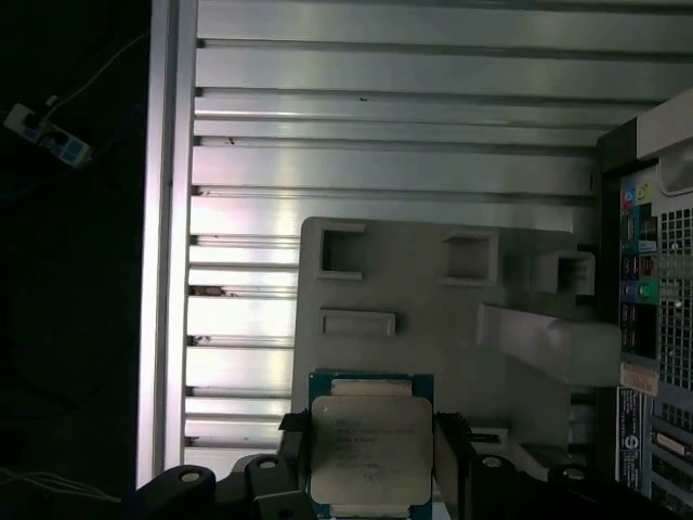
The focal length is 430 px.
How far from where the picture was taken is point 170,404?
335 millimetres

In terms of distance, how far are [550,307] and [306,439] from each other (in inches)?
10.29

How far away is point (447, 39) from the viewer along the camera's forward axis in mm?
343

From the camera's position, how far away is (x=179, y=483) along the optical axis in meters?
0.096

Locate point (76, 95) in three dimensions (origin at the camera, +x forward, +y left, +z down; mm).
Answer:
(1162, 741, -465)

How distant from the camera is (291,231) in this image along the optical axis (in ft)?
1.112

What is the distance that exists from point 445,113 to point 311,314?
0.632 feet

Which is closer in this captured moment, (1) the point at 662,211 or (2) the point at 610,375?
(2) the point at 610,375

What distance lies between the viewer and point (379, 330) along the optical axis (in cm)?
32.0

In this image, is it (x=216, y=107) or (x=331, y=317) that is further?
(x=216, y=107)

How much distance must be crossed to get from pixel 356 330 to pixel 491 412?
0.124 m

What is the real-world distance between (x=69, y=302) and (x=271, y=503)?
1.282m

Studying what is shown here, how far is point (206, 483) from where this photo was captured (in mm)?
99

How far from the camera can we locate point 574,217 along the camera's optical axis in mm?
341

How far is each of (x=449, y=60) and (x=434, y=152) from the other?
3.00 inches

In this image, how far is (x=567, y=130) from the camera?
342 millimetres

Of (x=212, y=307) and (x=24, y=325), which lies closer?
(x=212, y=307)

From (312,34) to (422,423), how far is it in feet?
1.032

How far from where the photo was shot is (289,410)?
0.333 metres

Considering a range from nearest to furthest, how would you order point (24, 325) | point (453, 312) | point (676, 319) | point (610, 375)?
point (610, 375)
point (676, 319)
point (453, 312)
point (24, 325)

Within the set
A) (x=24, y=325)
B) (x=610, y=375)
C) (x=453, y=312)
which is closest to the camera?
(x=610, y=375)

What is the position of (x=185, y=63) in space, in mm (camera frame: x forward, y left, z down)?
(340, 129, -162)

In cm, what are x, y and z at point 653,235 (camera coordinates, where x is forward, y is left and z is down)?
(28.9, -21.0, -2.0)
